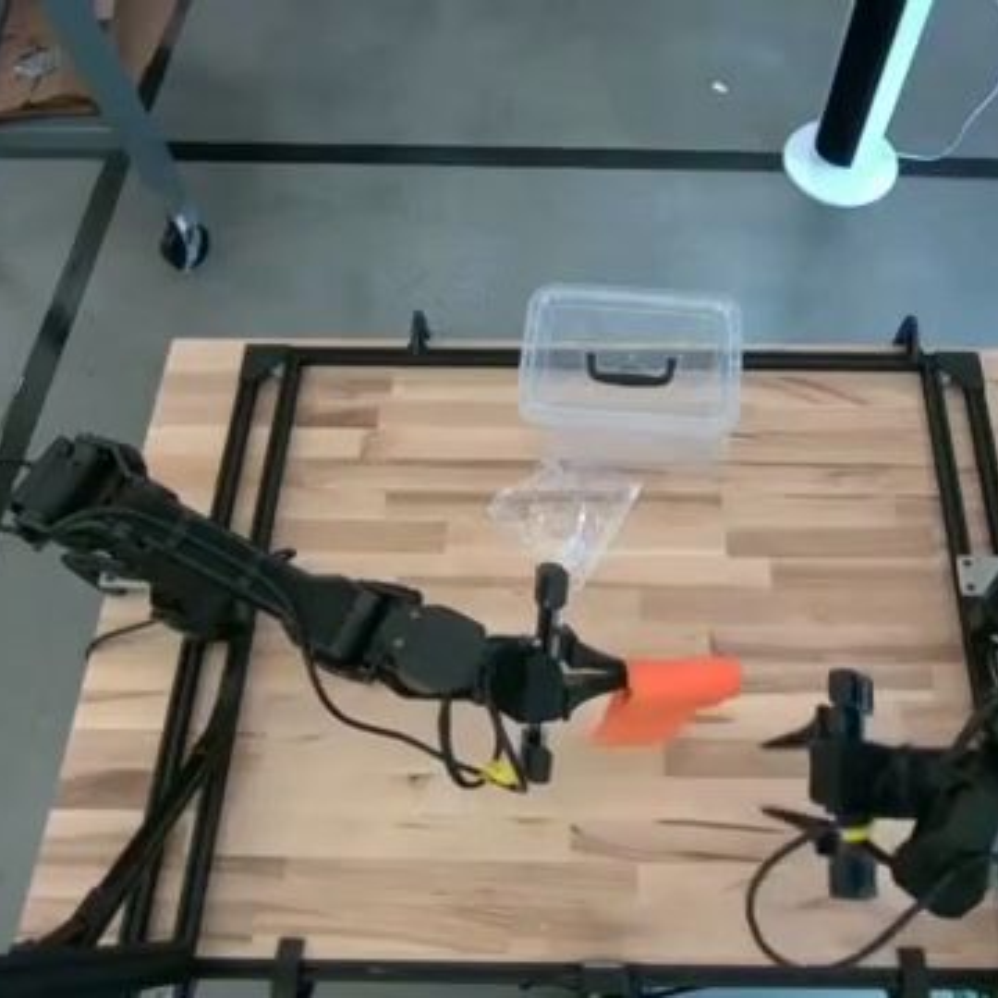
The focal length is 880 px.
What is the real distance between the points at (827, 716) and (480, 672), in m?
0.29
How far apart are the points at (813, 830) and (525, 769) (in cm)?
24.2
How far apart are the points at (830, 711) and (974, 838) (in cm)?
18.0
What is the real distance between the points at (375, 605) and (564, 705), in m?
0.18
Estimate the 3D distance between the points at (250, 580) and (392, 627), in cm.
13.1
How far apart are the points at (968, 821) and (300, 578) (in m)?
0.53
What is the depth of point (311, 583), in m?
0.70
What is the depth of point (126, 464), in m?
0.68
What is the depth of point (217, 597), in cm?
91.6
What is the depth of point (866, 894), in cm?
69.6
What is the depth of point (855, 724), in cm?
75.1
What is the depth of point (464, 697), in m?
0.72
